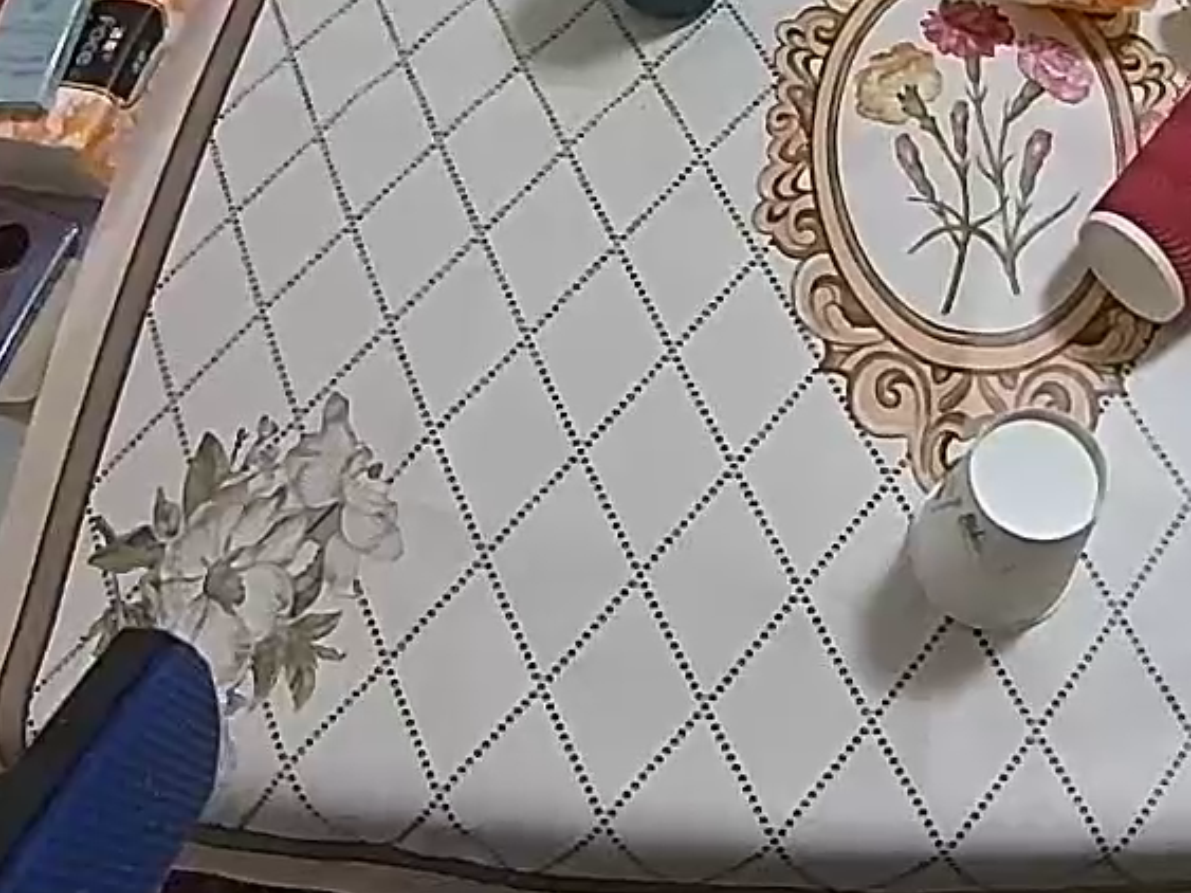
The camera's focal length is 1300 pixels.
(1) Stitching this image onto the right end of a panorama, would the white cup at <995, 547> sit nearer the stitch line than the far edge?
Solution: no
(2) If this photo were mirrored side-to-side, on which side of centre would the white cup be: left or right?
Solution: left
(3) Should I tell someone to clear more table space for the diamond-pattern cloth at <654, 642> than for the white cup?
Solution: yes
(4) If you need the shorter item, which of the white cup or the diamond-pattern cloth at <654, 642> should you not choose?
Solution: the diamond-pattern cloth
